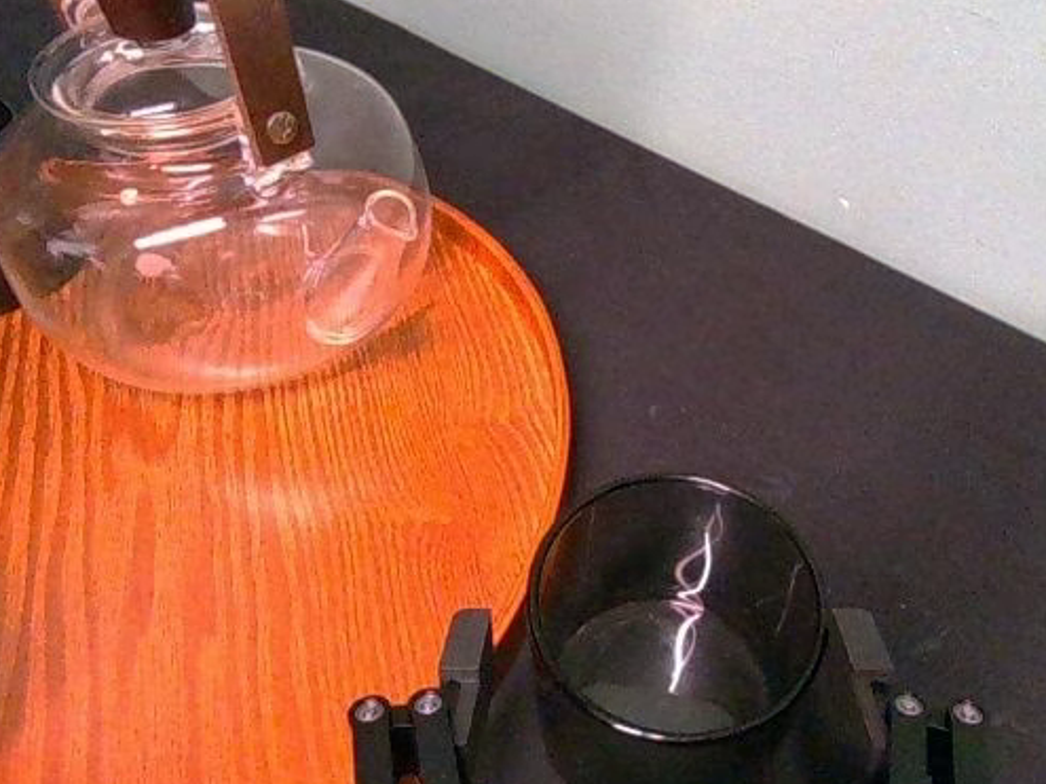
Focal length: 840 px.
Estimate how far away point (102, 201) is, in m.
0.243
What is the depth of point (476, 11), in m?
0.470
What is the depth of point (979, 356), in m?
0.320
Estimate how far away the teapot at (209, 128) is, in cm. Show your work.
True size: about 12.4 cm
Edges: (9, 128), (406, 128)
Apparent size = 406 - 9 = 397 px
Distance = focal length * true size / apparent size = 840 * 12.4 / 397 = 26.2 cm
